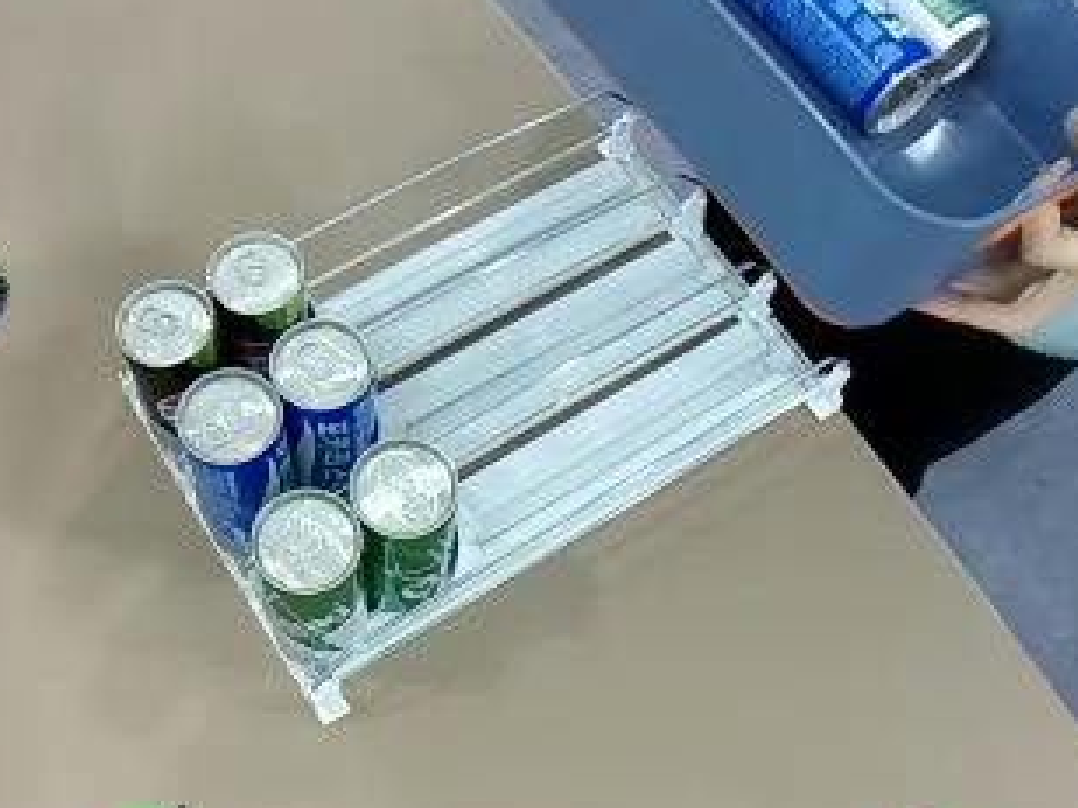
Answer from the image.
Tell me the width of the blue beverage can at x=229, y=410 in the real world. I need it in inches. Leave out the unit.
1.9

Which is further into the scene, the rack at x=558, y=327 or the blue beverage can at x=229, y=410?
rack

